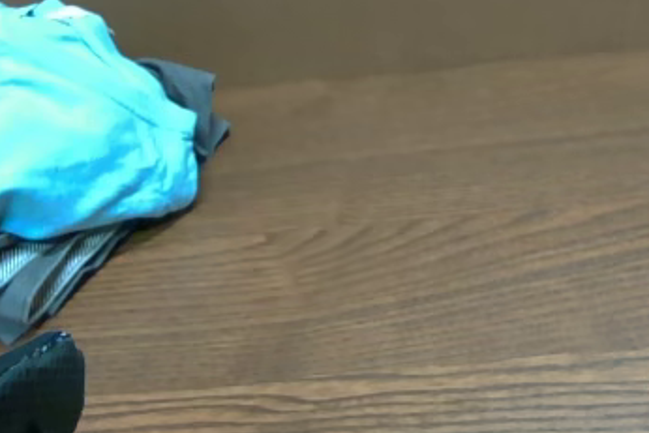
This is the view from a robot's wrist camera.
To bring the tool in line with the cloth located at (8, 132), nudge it left.
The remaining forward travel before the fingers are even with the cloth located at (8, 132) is 24.1 centimeters.
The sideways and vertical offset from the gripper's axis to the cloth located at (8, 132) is 20.7 centimeters to the left and 6.8 centimeters down.
